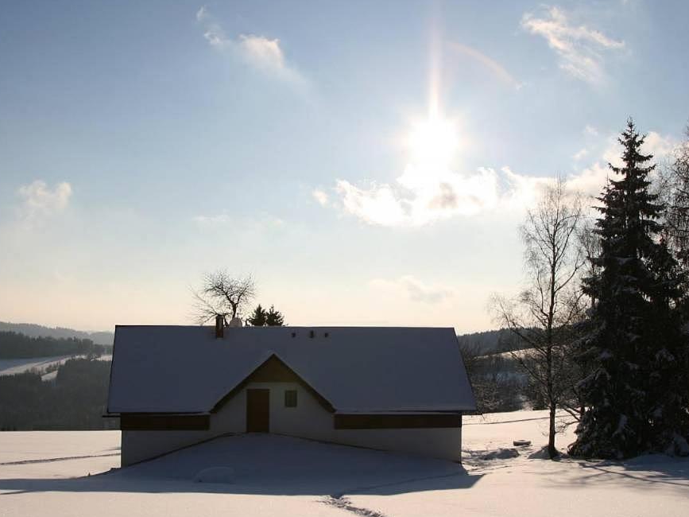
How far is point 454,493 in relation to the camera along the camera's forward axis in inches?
811

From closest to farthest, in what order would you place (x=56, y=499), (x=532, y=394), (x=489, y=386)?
(x=56, y=499) < (x=532, y=394) < (x=489, y=386)

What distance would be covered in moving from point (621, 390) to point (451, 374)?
8688mm

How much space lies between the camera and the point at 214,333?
3536cm

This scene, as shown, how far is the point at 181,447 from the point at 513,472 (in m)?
15.1

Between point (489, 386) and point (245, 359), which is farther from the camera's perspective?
point (489, 386)

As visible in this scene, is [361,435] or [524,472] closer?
[524,472]

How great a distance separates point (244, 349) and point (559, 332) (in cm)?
1600

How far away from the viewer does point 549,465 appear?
92.3 feet

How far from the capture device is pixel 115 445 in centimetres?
4357

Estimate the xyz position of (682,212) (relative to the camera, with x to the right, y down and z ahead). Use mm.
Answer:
(14522, -1960, 28123)

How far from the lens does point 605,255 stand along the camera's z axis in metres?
29.5

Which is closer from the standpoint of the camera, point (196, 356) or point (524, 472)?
point (524, 472)

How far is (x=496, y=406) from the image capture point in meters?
76.0

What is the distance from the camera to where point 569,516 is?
14980mm

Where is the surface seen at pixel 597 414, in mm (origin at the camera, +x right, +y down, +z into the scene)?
(11147, 6893, 28855)

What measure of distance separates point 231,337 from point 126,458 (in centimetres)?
790

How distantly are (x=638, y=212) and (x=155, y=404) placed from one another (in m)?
23.7

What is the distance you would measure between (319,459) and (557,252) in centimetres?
1501

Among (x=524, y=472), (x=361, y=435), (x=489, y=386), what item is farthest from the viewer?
(x=489, y=386)

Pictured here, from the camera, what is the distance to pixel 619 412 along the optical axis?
28187mm

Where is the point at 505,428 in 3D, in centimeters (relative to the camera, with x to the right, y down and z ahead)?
(1169, 1237, 4776)

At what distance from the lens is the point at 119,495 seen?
1788 centimetres
